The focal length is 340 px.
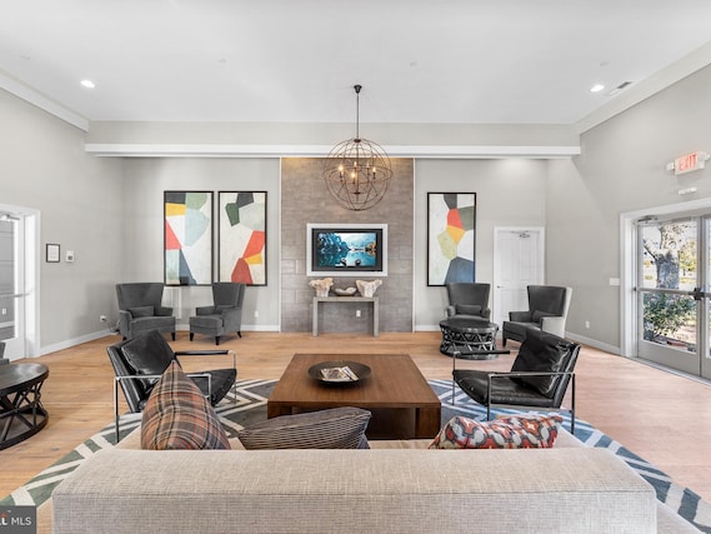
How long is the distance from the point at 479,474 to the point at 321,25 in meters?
3.77

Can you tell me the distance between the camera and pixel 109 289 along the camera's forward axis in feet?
19.6

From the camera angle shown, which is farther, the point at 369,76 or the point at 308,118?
the point at 308,118

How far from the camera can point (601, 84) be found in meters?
4.37

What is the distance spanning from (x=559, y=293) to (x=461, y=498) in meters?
5.22

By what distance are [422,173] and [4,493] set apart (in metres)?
6.38

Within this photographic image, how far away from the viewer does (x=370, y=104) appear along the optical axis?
4.80 metres

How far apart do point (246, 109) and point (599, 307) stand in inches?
239

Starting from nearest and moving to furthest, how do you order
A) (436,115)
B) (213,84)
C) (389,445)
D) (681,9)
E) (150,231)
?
(389,445), (681,9), (213,84), (436,115), (150,231)

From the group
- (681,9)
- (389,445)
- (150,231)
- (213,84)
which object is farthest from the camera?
(150,231)

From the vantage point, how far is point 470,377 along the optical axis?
273cm

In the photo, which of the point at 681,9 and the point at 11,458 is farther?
the point at 681,9

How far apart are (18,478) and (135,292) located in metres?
3.99

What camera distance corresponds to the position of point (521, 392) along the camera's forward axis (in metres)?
2.51

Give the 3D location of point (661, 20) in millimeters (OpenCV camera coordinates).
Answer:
(2863, -2306, 3237)

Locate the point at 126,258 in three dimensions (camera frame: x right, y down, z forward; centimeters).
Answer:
(-432, -17, 634)

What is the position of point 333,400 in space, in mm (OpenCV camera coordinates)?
(-145, 845, 2148)

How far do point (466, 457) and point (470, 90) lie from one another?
15.4 feet

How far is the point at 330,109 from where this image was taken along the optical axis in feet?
16.2

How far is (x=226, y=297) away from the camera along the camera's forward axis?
5929 millimetres

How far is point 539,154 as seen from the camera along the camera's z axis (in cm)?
554

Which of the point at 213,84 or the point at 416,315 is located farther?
the point at 416,315

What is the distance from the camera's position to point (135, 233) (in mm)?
6326
